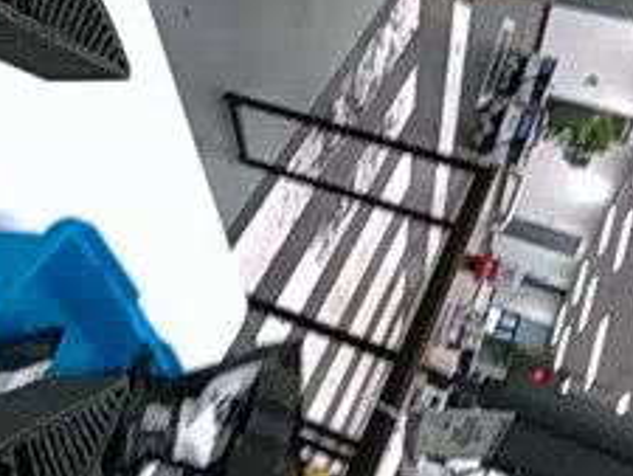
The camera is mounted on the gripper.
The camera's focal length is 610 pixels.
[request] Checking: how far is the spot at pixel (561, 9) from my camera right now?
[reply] 968.9 centimetres or so.
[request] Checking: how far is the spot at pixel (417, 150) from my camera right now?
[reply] 188.8 centimetres or so.
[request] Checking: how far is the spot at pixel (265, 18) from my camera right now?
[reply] 219.5 centimetres or so.
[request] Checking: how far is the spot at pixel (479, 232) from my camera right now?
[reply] 184.1 centimetres or so.
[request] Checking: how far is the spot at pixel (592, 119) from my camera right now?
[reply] 930.0 centimetres or so.
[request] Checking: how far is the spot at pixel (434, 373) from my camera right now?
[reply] 167.1 centimetres or so.
